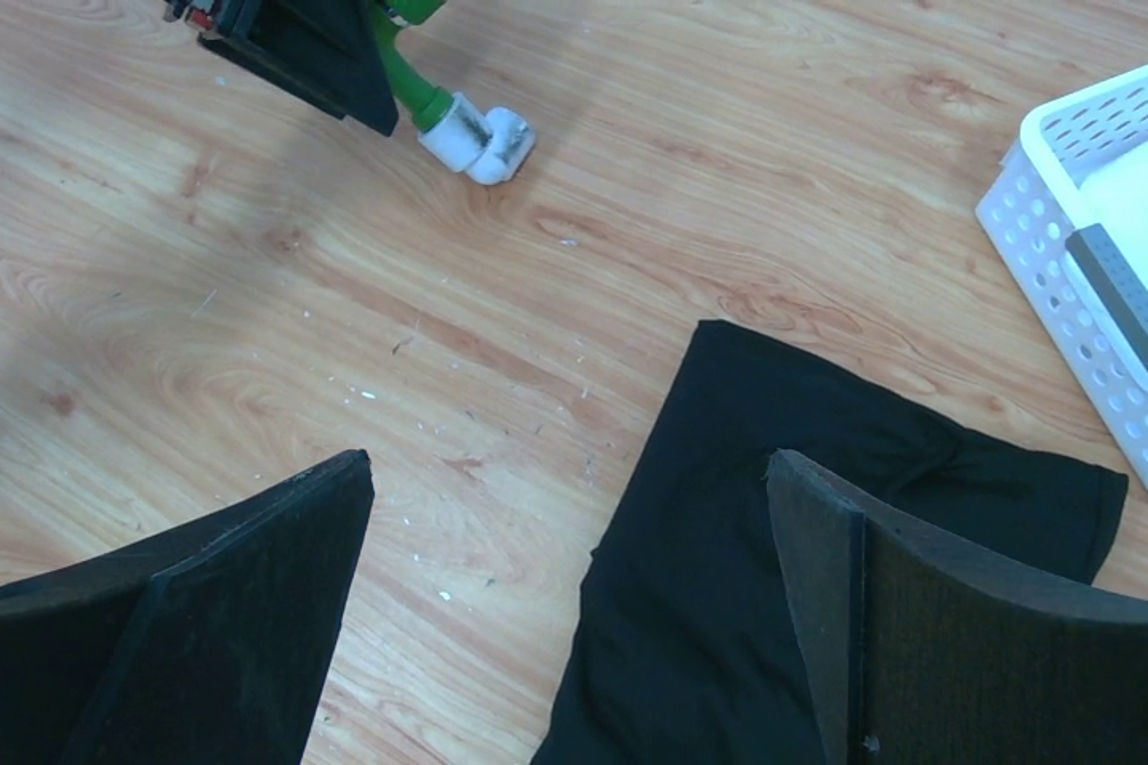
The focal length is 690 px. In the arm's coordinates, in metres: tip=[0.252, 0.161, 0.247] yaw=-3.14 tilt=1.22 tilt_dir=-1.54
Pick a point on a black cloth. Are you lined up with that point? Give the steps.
Black cloth: at (683, 689)
Where the gripper would land if it went straight down: (615, 560)
Offset right in the picture ≈ 0.032 m
Offset up in the picture ≈ -0.060 m
Picture right, in the arm's axes = (cos(yaw), sin(yaw)) = (cos(-3.14), sin(-3.14)) = (-1.000, -0.002)
Picture up, in the arm's axes = (-sin(yaw), cos(yaw)) = (0.002, -1.000)
Move = offset right · picture right + offset up · picture up = 0.032 · (-1.000, -0.002) + (-0.060) · (0.002, -1.000) = (-0.032, 0.060) m
Target = tip + move = (0.252, 0.161) + (-0.032, 0.060) = (0.220, 0.221) m
Distance to move = √((-0.032)² + 0.060²) = 0.068 m
Lined up (within 0.02 m)? 0.068 ≥ 0.02, so no
